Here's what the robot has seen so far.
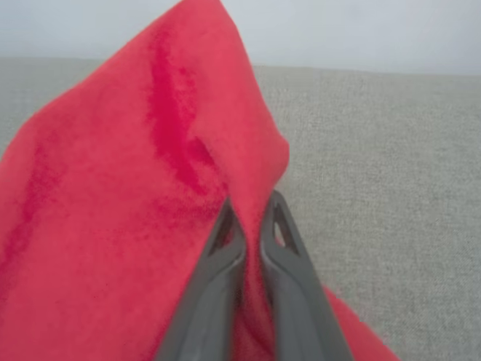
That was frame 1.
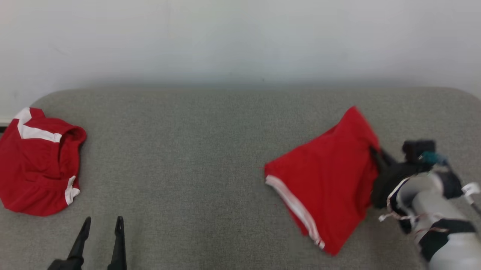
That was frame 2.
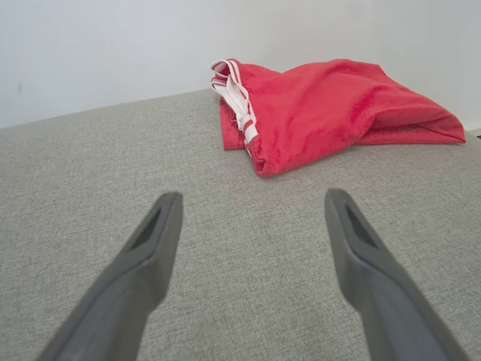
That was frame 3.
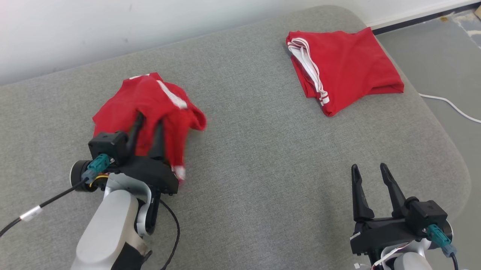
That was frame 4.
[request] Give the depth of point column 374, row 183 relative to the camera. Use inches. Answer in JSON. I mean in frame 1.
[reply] {"answer_in": 8.9}
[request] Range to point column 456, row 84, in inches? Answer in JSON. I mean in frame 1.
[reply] {"answer_in": 12.3}
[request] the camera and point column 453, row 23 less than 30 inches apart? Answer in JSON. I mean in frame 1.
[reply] {"answer": true}
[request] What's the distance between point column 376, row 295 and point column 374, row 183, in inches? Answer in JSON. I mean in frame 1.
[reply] {"answer_in": 3.1}
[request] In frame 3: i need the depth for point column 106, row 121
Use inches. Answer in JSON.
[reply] {"answer_in": 15.5}
